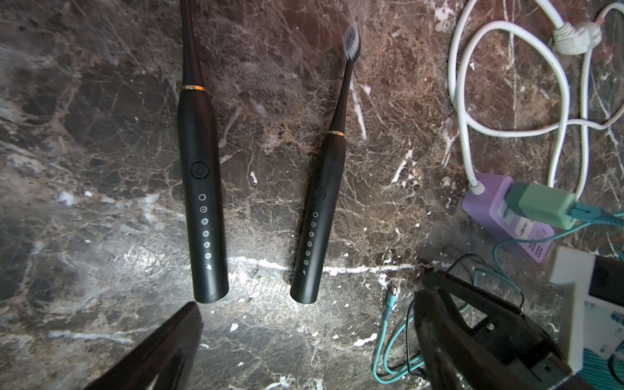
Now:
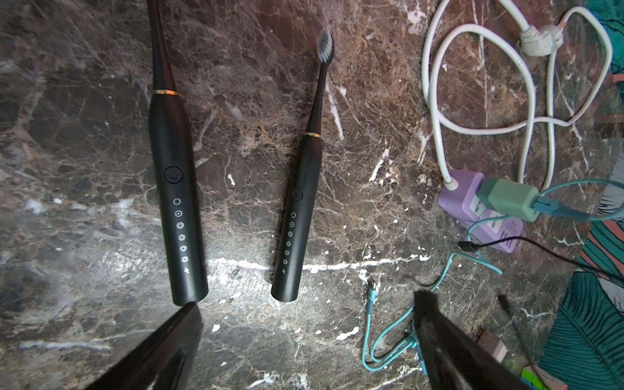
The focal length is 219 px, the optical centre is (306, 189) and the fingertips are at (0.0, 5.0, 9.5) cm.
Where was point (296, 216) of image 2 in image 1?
[318, 216]
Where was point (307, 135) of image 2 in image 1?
[331, 133]
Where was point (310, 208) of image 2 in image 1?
[332, 208]
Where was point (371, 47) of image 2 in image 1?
[396, 45]
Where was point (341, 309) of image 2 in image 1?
[359, 314]
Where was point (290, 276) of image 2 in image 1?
[310, 277]
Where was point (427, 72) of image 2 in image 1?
[454, 70]
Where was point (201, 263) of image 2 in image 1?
[223, 261]
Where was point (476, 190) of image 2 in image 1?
[505, 195]
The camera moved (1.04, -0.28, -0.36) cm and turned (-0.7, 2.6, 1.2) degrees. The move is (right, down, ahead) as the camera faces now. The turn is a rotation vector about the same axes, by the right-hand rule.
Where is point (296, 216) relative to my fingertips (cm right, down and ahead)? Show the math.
Same point in image 1: (318, 216)
Lens distortion: small
Without the rotation = (318, 216) rotated by (0.7, -2.6, -1.2) degrees = (309, 213)
Disparity in x = 309 - 296 = 13 px
Pixels from centre = 309 - 306 = 3 px
Depth = (focal length * move right - pixels from centre * move ahead) / disparity = (219 * 1.04 - 3 * (-0.36)) / 13 = (227.76 - (-1.08)) / 13 = 228.84 / 13 = 17.6 cm
Right of the camera: about -0.8 cm
Down from the camera: about 2.0 cm
Offset = (right, down, depth) - fingertips = (-0.8, 2.0, 17.6) - (0.0, 5.0, 9.5) = (-0.8, -3.0, 8.1) cm
Between the fingers? no
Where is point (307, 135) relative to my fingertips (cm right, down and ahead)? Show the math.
Same point in image 1: (331, 133)
Lens distortion: small
Without the rotation = (331, 133) rotated by (0.7, -2.6, -1.2) degrees = (320, 130)
Disparity in x = 320 - 307 = 13 px
Pixels from centre = 320 - 306 = 14 px
Depth = (focal length * move right - pixels from centre * move ahead) / disparity = (219 * 1.04 - 14 * (-0.36)) / 13 = (227.76 - (-5.04)) / 13 = 232.8 / 13 = 17.9 cm
Right of the camera: about 0.1 cm
Down from the camera: about -4.1 cm
Offset = (right, down, depth) - fingertips = (0.1, -4.1, 17.9) - (0.0, 5.0, 9.5) = (0.1, -9.1, 8.4) cm
Between the fingers? no
